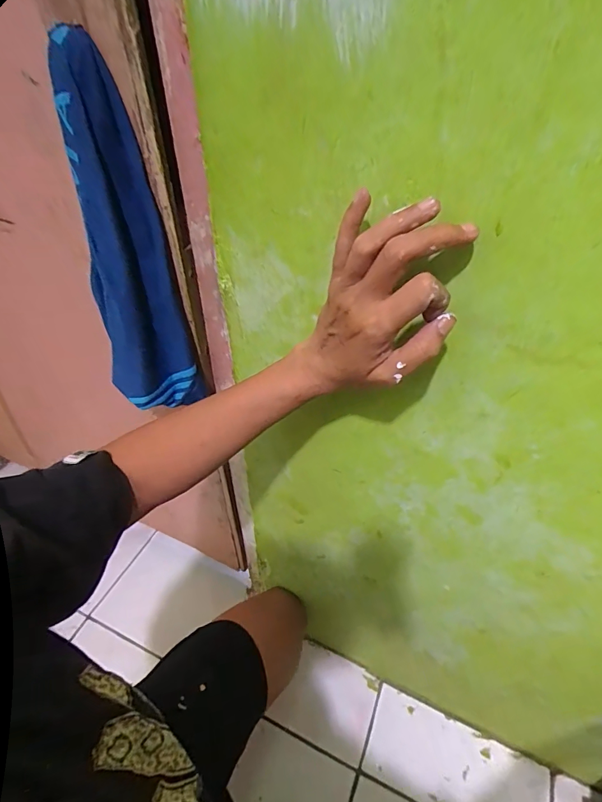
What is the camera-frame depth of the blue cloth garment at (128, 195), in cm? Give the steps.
Opposite edges: (64, 24), (165, 405)
Actual span across the line of sight ≈ 37.8 cm
Span in the image = √((165 − 64)² + (405 − 24)²) = 394 px
Focal length ≈ 420 px
Distance = focal length × actual span / span in the image = 420 × 37.8 / 394 = 40.3 cm
